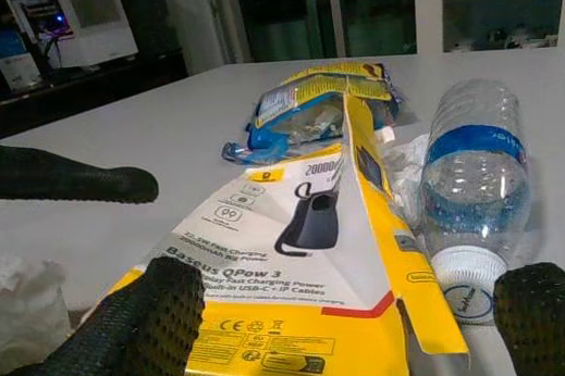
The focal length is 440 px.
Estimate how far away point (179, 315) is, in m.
0.085
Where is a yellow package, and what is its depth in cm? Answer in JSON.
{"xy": [302, 248], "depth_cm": 20.2}
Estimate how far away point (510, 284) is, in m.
0.091
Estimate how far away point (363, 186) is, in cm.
19.3
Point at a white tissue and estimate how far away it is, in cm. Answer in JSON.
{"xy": [21, 315], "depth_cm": 15.8}
